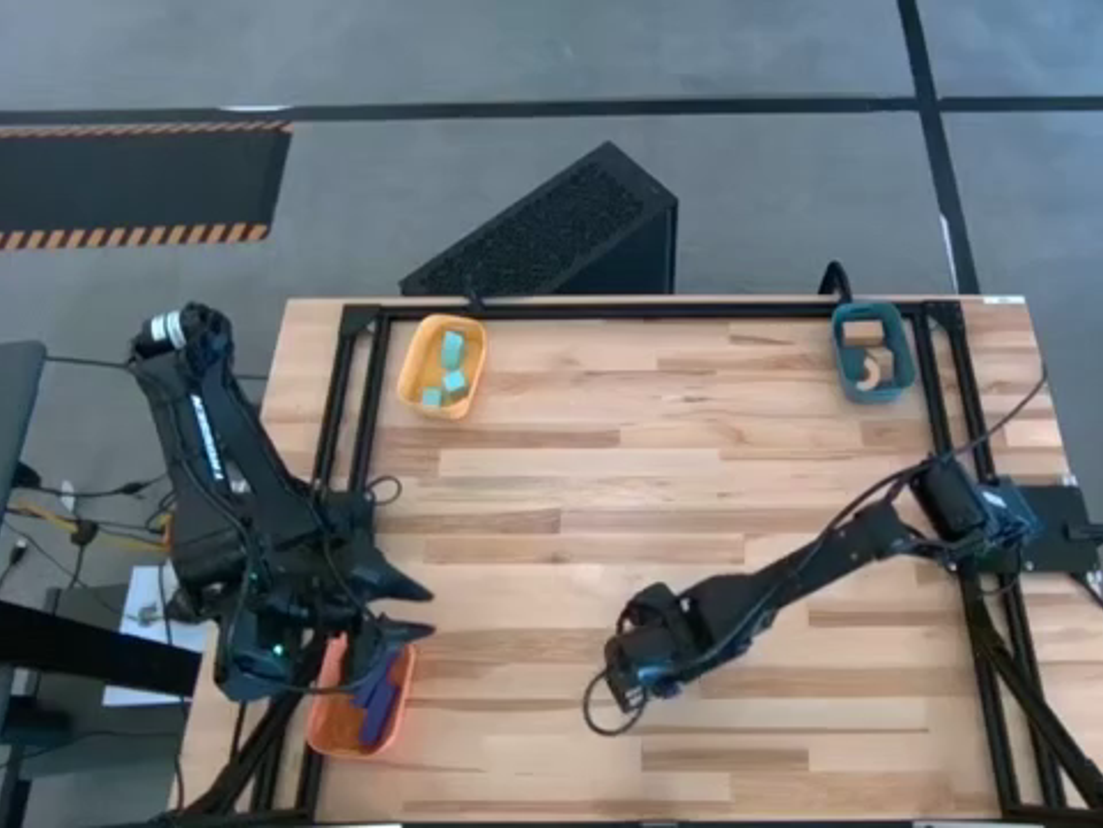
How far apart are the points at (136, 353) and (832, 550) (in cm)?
72.7
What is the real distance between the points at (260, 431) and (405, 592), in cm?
25.6
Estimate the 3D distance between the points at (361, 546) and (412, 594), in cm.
11.6
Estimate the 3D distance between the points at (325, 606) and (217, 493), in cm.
15.1
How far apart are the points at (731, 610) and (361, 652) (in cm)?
36.5
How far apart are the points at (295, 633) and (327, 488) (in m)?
0.249
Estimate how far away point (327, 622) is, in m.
0.750
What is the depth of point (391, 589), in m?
0.825
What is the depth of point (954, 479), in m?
0.696
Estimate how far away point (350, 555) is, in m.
0.742
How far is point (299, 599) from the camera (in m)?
0.734
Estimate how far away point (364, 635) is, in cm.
73.0
